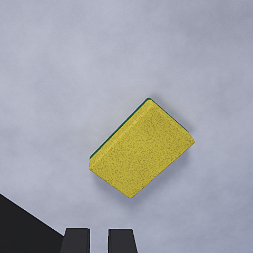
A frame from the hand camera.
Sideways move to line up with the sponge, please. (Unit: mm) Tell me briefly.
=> For the sponge: 45 millimetres right.
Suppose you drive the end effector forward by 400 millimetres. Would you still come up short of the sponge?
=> no
